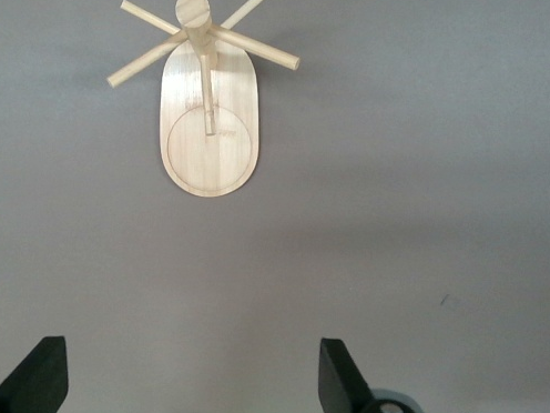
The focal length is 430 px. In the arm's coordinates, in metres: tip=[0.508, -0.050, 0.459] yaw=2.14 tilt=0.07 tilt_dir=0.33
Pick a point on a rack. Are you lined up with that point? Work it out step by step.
Rack: at (207, 97)
Going straight down, the gripper lands at: (217, 195)
Offset right in the picture ≈ -0.005 m
Offset up in the picture ≈ 0.127 m
Picture right, in the arm's axes = (cos(yaw), sin(yaw)) = (cos(2.14), sin(2.14)) = (-0.539, 0.842)
Picture up, in the arm's axes = (-sin(yaw), cos(yaw)) = (-0.842, -0.539)
Move = offset right * picture right + offset up * picture up = -0.005 * (-0.539, 0.842) + 0.127 * (-0.842, -0.539) = (-0.104, -0.073) m
Goal = tip + move = (0.508, -0.050) + (-0.104, -0.073) = (0.404, -0.123) m
Length of the move = sqrt((-0.104)^2 + (-0.073)^2) = 0.127 m
Lined up (within 0.02 m)? 0.127 >= 0.02, so no
